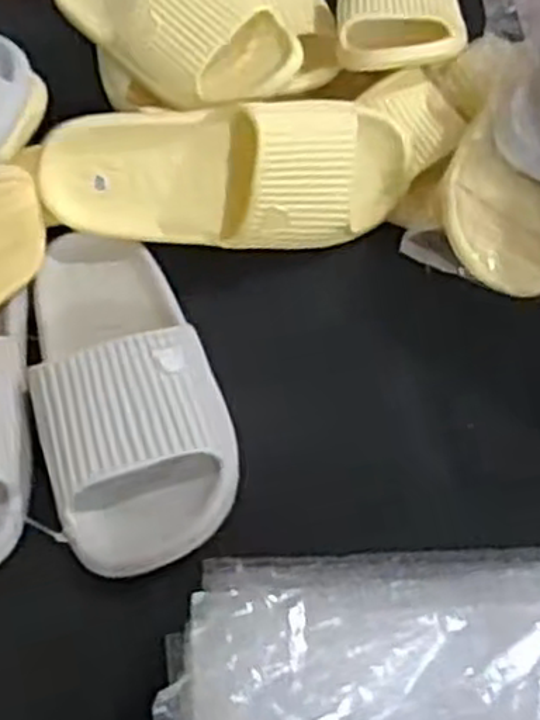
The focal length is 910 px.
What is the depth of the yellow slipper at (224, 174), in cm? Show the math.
Opposite edges: (37, 193), (413, 177)
Physical span parallel to the image plane ≈ 26.9 cm
Span in the image = √((413 − 37)² + (193 − 177)²) = 376 px
Depth = focal length × physical span ÷ span in the image = 910 × 26.9 ÷ 376 = 65.1 cm
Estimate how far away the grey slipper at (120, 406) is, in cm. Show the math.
Opposite edges: (72, 233), (157, 570)
Physical span parallel to the image plane ≈ 22.3 cm
Span in the image = √((157 − 72)² + (570 − 233)²) = 348 px
Depth = focal length × physical span ÷ span in the image = 910 × 22.3 ÷ 348 = 58.3 cm
